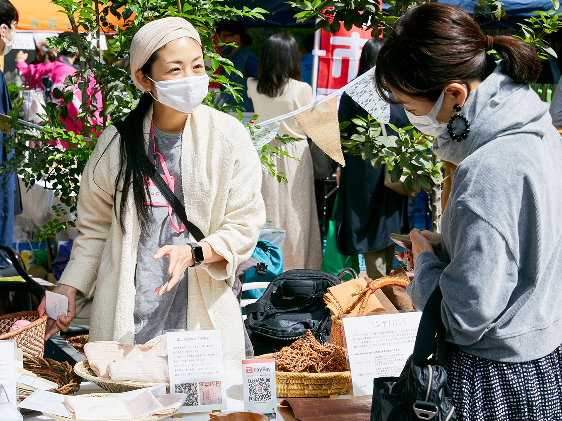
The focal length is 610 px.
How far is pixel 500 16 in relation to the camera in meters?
2.93

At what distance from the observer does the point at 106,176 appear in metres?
2.09

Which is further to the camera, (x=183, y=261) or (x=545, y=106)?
(x=183, y=261)

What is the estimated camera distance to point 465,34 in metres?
1.45

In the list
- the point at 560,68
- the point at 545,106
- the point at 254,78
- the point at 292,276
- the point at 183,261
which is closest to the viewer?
the point at 545,106

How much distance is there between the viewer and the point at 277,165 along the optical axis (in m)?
5.07

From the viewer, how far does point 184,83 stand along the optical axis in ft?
6.67

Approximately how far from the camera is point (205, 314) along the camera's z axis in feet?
6.78

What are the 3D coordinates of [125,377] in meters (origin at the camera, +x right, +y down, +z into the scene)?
(-0.45, 0.48, 1.77)

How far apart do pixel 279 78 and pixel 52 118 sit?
7.95 feet

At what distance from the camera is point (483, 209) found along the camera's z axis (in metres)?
1.32

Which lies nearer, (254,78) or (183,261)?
(183,261)

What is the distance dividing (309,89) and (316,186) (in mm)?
1134

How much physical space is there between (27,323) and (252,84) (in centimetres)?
359

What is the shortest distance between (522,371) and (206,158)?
1.18m

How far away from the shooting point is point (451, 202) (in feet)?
4.56

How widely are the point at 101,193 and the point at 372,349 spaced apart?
1.05m

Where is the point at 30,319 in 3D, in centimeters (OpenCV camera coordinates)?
(-90, 39, 218)

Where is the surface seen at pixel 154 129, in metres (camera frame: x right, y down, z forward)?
(-0.45, -0.29, 2.16)

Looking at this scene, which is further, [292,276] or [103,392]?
[292,276]

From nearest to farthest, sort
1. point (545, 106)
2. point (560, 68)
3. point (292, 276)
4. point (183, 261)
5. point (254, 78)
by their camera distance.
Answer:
1. point (545, 106)
2. point (183, 261)
3. point (292, 276)
4. point (254, 78)
5. point (560, 68)

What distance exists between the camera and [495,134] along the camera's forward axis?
1.39 metres

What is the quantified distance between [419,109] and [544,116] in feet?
0.94
